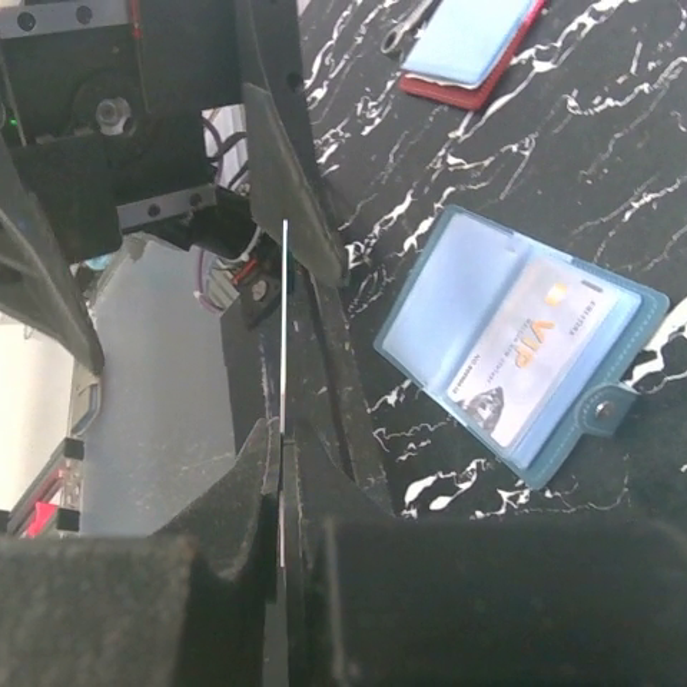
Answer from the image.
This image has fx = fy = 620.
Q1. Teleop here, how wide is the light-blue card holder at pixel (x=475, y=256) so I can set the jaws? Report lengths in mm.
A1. 102 mm

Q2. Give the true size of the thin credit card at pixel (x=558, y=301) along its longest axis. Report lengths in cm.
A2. around 9.0 cm

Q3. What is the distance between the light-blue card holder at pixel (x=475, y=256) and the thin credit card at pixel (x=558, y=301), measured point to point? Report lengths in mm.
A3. Approximately 65 mm.

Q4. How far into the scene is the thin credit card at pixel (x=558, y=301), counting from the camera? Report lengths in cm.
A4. Maybe 30.2 cm.

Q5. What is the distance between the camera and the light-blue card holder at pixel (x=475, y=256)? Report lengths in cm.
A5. I'd estimate 35.4 cm.

